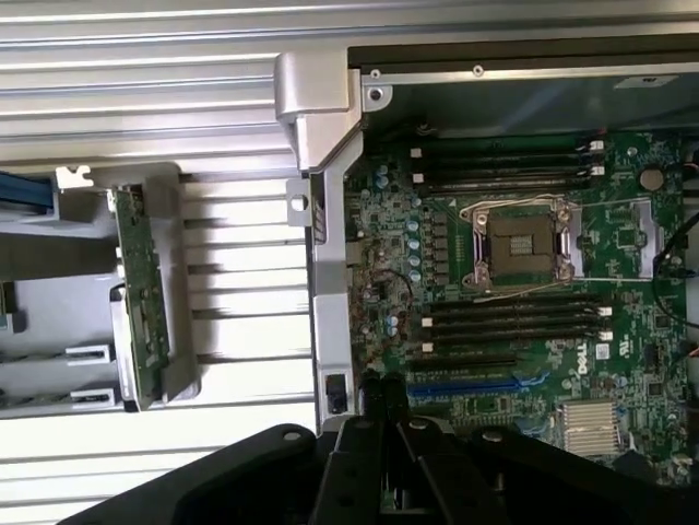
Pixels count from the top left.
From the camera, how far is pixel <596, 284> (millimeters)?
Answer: 362
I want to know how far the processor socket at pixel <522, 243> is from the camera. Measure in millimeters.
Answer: 359
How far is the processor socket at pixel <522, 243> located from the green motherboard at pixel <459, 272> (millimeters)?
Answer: 58
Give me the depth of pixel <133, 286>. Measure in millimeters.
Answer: 304
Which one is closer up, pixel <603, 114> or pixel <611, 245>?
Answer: pixel <603, 114>
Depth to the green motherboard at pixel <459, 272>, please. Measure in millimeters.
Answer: 361
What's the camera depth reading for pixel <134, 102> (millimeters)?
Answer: 370
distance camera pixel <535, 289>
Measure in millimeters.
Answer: 360
